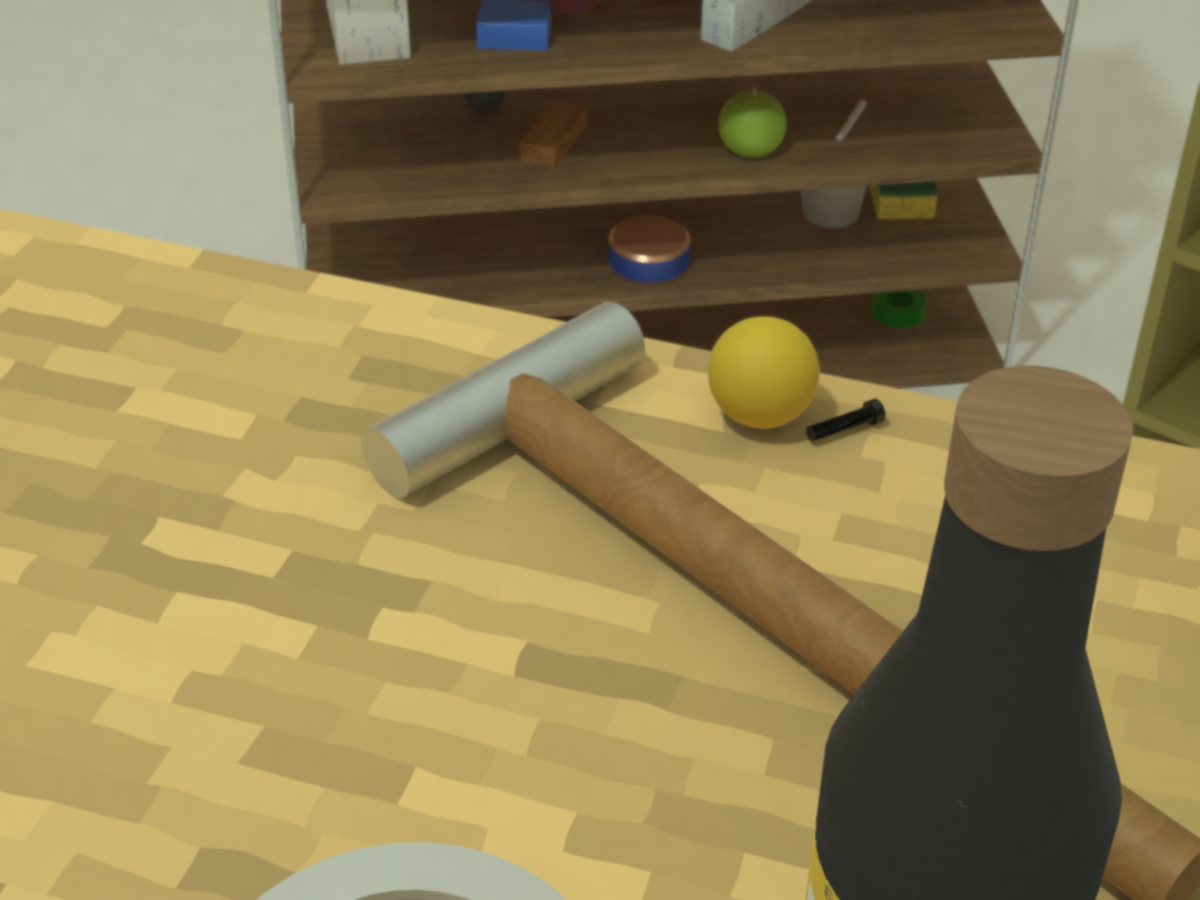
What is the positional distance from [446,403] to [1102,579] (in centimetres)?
22.8

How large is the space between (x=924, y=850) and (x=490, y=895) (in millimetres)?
169

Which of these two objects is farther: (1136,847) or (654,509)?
(654,509)

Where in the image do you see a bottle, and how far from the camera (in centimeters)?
(990,672), 34.7 centimeters

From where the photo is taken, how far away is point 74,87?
2.585 m

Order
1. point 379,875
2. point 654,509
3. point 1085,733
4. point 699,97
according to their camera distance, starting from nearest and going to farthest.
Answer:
1. point 1085,733
2. point 379,875
3. point 654,509
4. point 699,97

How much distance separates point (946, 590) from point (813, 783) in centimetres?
23.0

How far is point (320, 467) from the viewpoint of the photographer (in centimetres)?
67.0

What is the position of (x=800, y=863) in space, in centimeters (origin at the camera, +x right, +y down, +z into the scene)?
(5.7, 11.7, 54.1)

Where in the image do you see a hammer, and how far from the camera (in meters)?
[690,530], 0.614 meters

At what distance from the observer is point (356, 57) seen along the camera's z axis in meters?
1.788

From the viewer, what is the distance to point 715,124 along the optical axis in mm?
1971

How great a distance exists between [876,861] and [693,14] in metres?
1.583

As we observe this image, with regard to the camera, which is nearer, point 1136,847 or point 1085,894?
point 1085,894

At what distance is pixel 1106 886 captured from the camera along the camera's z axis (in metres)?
0.535

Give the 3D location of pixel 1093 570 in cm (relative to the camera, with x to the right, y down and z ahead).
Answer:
(8.8, 2.1, 33.8)

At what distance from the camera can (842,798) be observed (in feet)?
1.243

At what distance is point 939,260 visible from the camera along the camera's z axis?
2020 millimetres

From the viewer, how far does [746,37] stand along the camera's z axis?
5.983 feet
